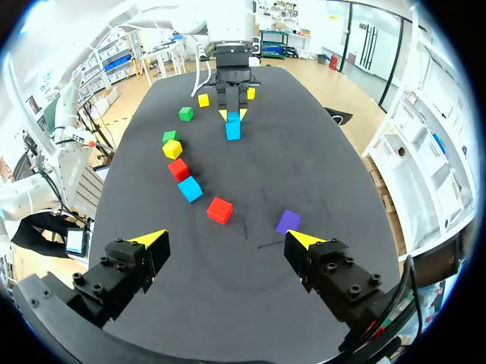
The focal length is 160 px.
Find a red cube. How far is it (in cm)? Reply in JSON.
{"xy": [220, 210], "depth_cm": 24.6}
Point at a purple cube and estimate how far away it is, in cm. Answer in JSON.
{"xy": [289, 221], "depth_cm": 22.9}
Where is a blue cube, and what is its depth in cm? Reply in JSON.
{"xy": [190, 187], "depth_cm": 27.1}
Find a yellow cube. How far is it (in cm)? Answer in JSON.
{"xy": [172, 148], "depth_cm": 32.5}
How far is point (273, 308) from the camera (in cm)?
17.8
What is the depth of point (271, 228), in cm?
25.5
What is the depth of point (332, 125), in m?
0.40
